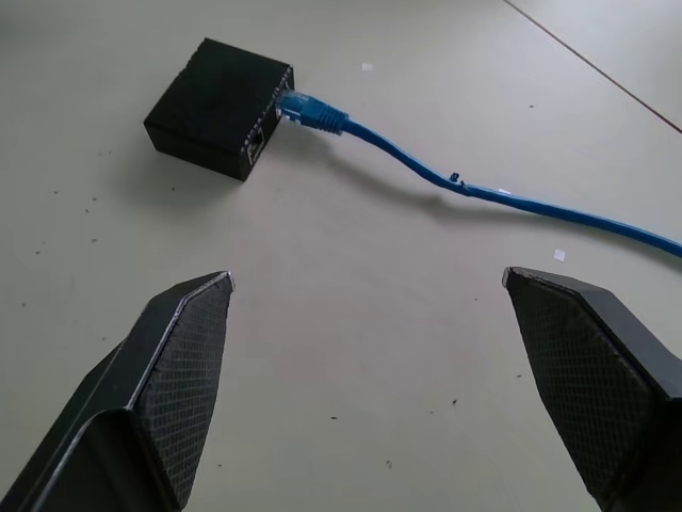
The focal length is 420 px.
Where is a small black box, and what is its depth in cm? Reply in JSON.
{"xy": [214, 120], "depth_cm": 18.0}
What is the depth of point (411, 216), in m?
0.19
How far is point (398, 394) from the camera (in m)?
0.15
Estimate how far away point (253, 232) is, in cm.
18.2
